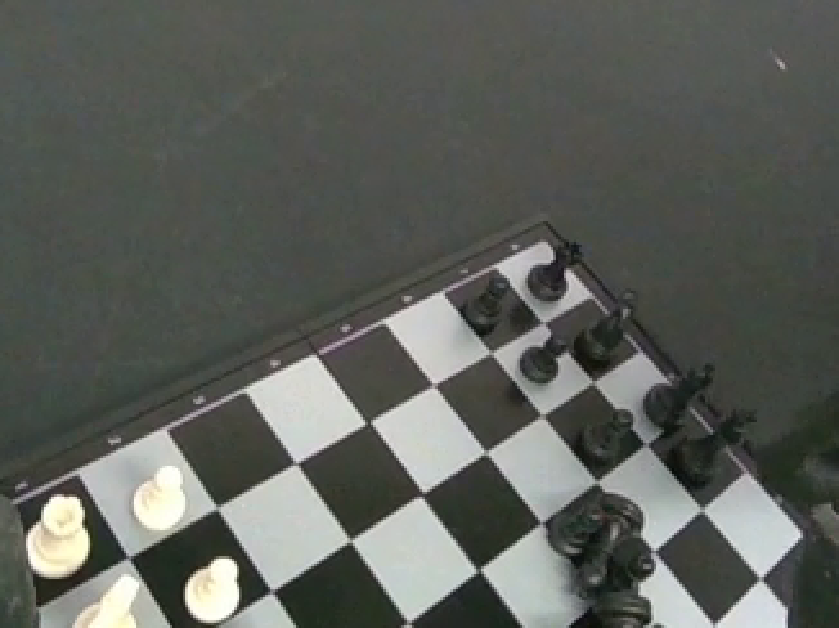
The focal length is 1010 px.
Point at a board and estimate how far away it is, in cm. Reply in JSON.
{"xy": [374, 461], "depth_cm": 34.9}
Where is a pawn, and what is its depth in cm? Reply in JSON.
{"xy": [55, 544], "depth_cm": 28.8}
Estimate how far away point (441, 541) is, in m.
0.339
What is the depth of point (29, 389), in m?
0.339
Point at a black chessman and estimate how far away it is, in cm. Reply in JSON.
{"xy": [598, 343], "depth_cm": 41.1}
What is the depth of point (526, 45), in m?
0.566
